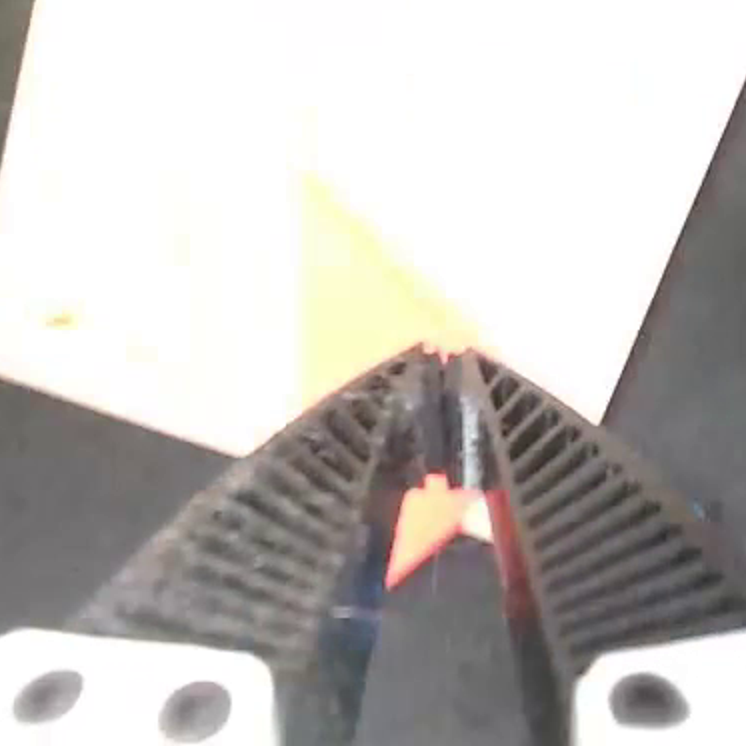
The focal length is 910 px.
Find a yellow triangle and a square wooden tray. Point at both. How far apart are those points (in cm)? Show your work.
Yellow triangle: pixel (361, 289), depth ≈ 18.3 cm
Square wooden tray: pixel (373, 87), depth ≈ 17.3 cm
Offset in the image plane ≈ 3.9 cm
Depth offset = 18.3 − 17.3 = 1.0 cm
Straight-line distance = √(offset in the image plane² + depth offset²) = √(3.9² + 1.0²) = 4.0 cm
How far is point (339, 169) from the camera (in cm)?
17.7
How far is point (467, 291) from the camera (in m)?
0.184
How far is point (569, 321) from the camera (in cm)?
18.5
